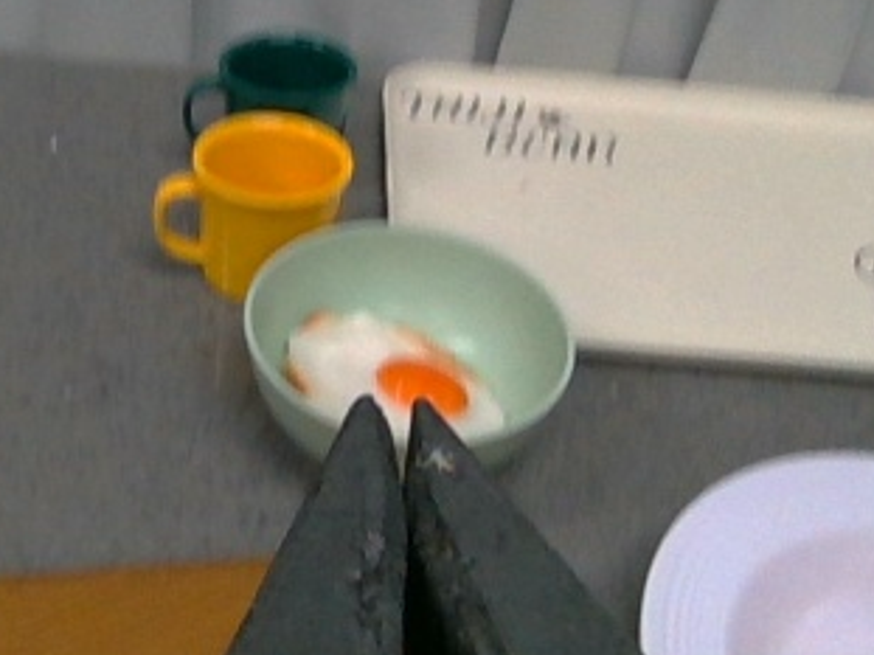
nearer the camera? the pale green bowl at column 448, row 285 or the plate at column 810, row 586 the plate
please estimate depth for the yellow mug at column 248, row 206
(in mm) 519 mm
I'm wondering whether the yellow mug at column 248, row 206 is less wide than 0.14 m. yes
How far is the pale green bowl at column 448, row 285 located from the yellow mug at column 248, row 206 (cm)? 9.8 cm
